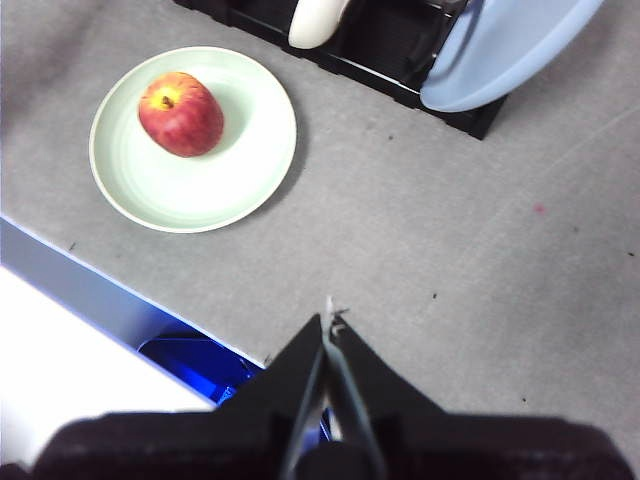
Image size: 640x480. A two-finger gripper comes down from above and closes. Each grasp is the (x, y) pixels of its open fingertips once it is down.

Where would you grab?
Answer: [[140, 143], [224, 95]]

